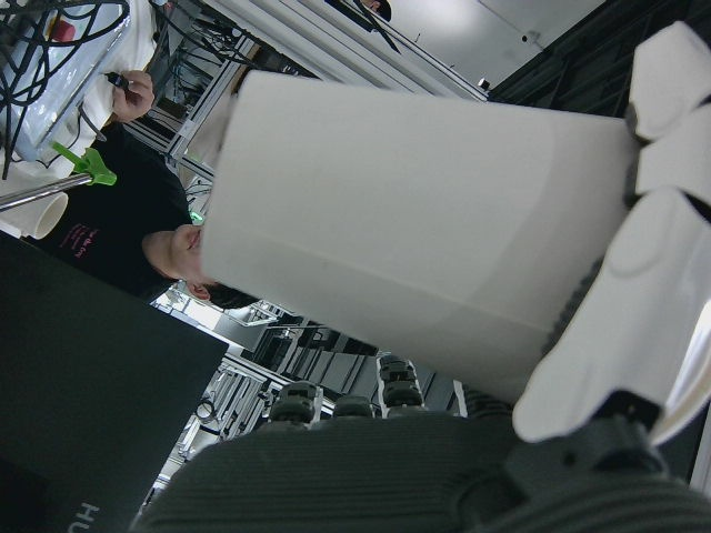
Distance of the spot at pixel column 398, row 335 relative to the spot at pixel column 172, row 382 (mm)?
524 millimetres.

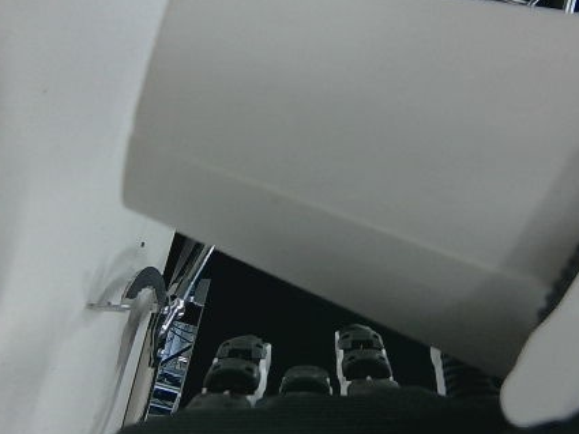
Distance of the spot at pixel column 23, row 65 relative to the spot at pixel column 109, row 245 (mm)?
154 millimetres.

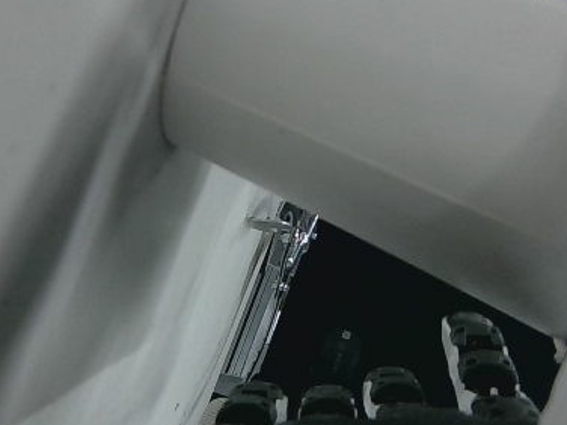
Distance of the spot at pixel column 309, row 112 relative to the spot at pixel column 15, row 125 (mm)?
56 millimetres.

